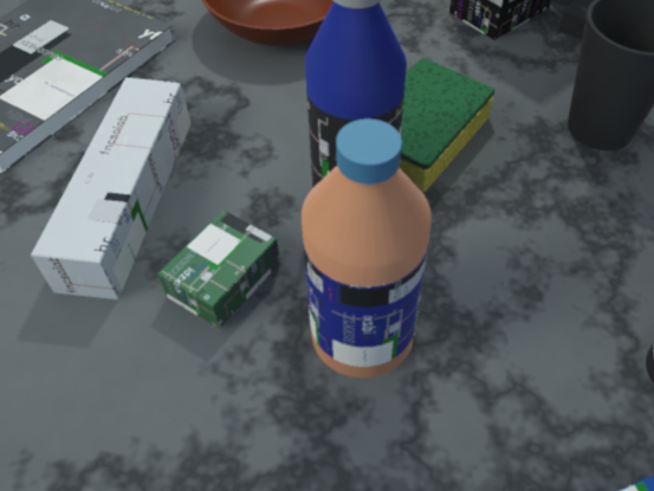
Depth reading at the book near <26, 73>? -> About 58.5 cm.
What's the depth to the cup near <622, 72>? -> About 46.9 cm.
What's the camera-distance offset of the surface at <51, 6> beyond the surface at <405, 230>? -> About 31.9 cm.
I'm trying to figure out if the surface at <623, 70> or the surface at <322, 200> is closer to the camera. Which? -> The surface at <322, 200>.
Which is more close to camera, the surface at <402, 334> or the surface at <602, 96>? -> The surface at <402, 334>.
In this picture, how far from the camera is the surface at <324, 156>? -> About 43.5 cm.
